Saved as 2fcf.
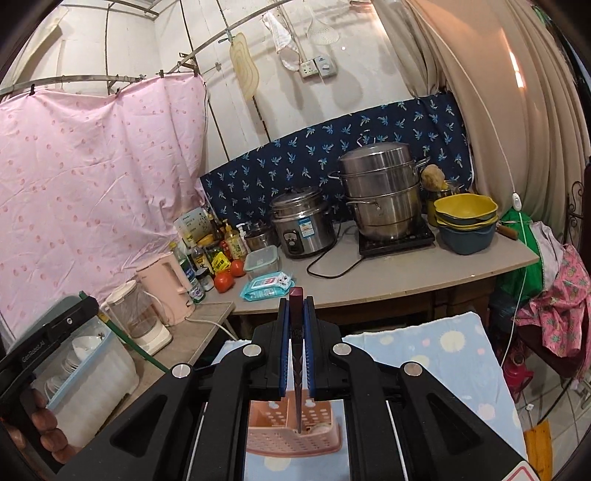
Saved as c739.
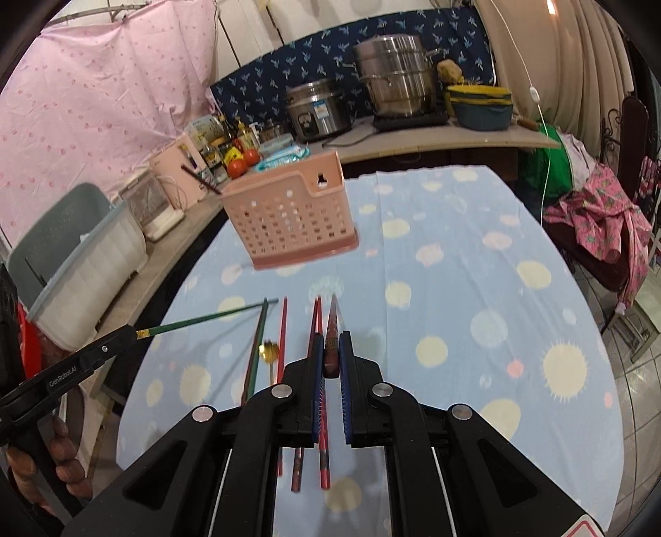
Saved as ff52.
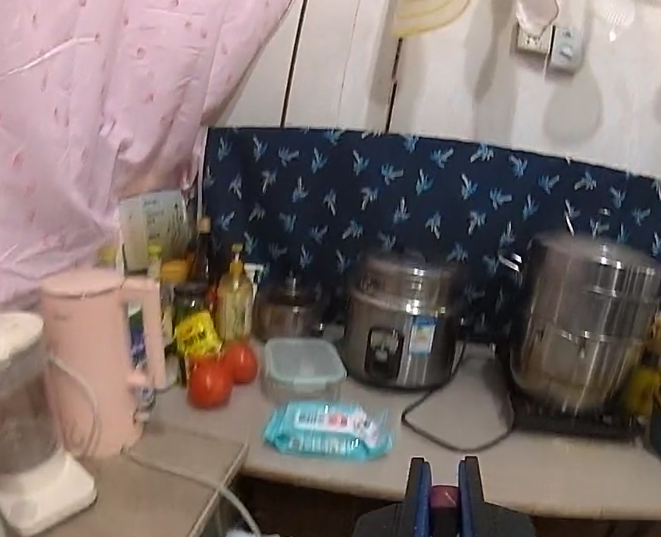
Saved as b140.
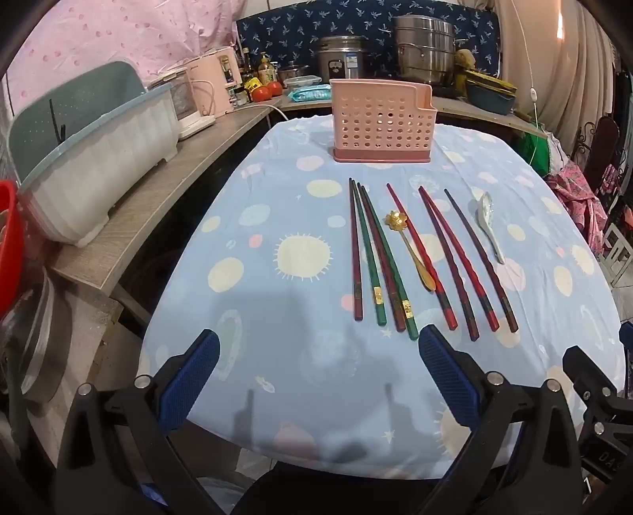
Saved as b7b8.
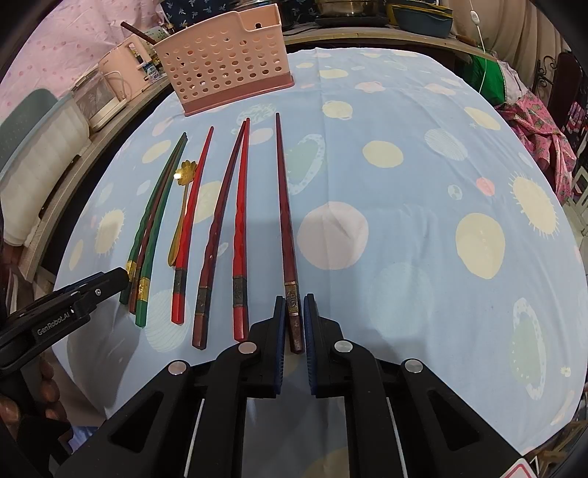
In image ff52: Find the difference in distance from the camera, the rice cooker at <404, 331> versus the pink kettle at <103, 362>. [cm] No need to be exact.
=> 30 centimetres
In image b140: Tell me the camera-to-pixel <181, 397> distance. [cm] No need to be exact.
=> 7 centimetres
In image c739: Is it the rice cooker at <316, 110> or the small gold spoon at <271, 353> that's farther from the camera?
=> The rice cooker
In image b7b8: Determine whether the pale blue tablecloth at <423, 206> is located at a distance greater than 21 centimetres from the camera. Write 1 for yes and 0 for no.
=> 0
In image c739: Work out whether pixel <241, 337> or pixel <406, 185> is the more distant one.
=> Pixel <406, 185>
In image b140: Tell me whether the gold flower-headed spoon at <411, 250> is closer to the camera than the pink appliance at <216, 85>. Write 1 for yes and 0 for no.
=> 1
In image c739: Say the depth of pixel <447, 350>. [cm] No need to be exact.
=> 24 centimetres
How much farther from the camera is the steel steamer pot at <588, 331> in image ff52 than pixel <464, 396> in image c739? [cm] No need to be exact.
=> 56 centimetres
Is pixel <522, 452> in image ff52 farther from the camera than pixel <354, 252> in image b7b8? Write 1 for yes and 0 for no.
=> 1
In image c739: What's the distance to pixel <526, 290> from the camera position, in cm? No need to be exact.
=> 25 centimetres
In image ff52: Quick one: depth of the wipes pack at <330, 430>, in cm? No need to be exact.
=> 72 centimetres
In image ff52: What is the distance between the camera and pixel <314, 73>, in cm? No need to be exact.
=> 124 centimetres
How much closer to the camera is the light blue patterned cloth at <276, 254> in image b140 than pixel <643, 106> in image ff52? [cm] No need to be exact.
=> 79 centimetres
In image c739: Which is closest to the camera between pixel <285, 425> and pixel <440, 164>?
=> Pixel <285, 425>
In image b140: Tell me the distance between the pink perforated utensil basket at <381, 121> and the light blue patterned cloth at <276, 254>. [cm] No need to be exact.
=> 28 centimetres
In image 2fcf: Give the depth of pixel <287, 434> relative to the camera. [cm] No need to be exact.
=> 23 centimetres
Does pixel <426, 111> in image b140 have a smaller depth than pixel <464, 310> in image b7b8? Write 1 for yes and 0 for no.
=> 0
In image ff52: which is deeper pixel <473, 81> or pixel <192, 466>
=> Pixel <473, 81>
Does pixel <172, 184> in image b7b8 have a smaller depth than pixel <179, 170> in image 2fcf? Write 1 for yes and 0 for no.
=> 1
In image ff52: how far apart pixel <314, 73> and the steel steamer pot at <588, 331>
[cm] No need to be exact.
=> 95 centimetres
